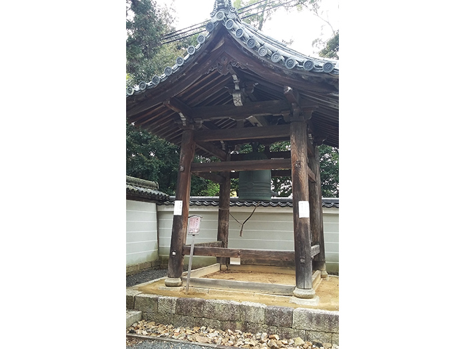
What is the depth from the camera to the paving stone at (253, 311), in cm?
381.1
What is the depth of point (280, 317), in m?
3.705
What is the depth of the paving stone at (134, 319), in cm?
416.0
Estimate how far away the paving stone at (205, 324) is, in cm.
399.8
